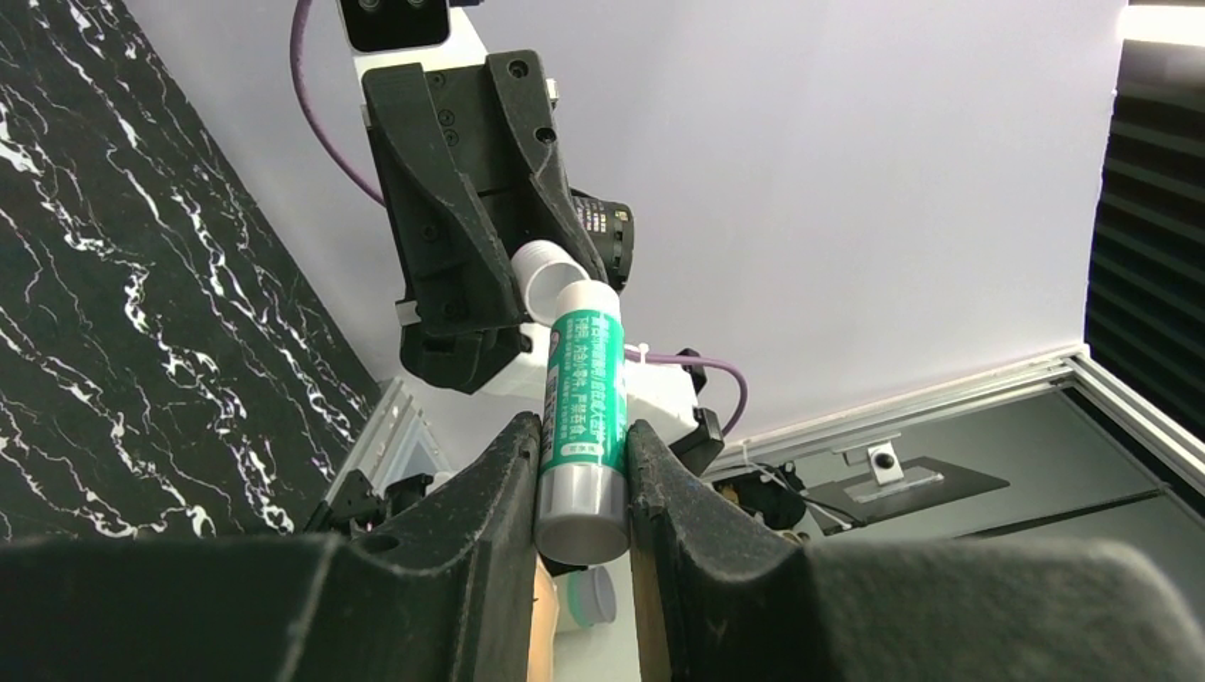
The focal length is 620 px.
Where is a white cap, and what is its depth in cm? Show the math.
Location: (546, 266)
Edges: (523, 299), (567, 254)
Span in the image = √((567 - 523)² + (299 - 254)²) = 63 px
Physical span ≈ 1.7 cm
Depth = focal length · physical span / span in the image = 620 · 1.7 / 63 = 16.7 cm
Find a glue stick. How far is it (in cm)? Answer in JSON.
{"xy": [583, 483], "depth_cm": 11.8}
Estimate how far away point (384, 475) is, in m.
0.810
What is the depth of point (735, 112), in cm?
68.0
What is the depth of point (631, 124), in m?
0.694
